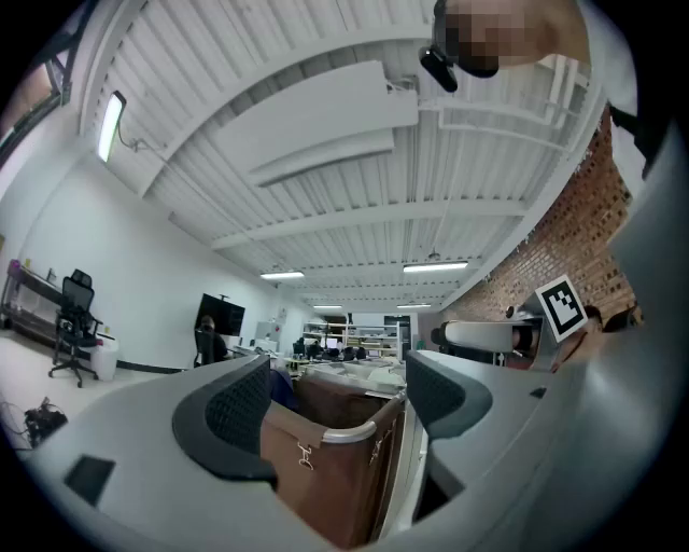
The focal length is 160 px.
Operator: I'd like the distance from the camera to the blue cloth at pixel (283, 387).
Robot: Roughly 0.53 m from the viewpoint.
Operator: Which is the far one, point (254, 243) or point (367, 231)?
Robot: Point (254, 243), it's more distant.
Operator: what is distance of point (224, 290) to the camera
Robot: Somewhere near 3.53 m.
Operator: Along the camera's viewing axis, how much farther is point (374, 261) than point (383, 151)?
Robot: About 2.53 m further away.
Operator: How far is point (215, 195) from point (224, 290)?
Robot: My estimate is 2.45 m.
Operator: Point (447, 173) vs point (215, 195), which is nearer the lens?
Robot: Looks like point (447, 173).
